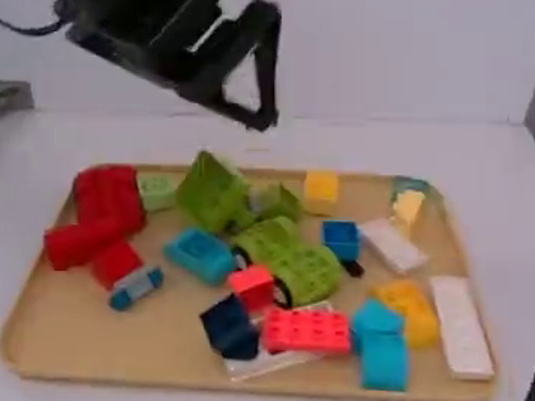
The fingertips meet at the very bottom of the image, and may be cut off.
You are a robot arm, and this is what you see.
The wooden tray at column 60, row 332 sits 16.0 in from the gripper's fingertips.
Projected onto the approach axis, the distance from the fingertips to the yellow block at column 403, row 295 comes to 12.6 in.
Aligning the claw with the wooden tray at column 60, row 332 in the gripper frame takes 5.9 in to the left and 9.3 in down.
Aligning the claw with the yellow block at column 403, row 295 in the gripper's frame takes 4.9 in to the right and 8.6 in down.
